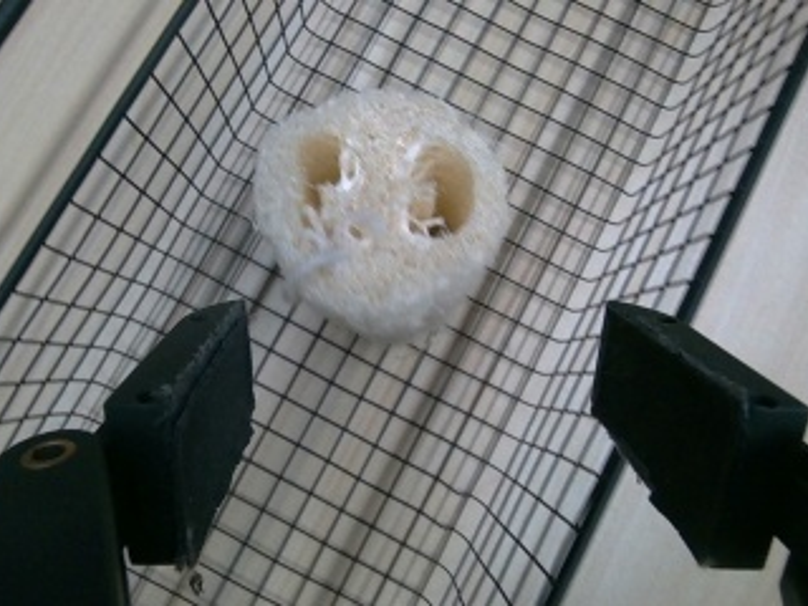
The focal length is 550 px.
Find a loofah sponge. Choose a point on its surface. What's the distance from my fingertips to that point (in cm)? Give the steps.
Where the fingertips would meet: pixel (423, 339), depth ≈ 11.4 cm
Loofah sponge: pixel (382, 180), depth ≈ 12.9 cm
Ahead = object depth − fingertip depth = 12.9 − 11.4 = 1.5 cm
Right of the fingertips ≈ -0.8 cm
Down from the fingertips ≈ -3.6 cm
Distance = √(ahead² + right² + down²) = √(1.5² + (-0.8)² + (-3.6)²) = 4.0 cm
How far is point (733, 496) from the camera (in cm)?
6.8
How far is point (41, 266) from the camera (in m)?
0.205
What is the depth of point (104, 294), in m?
0.201
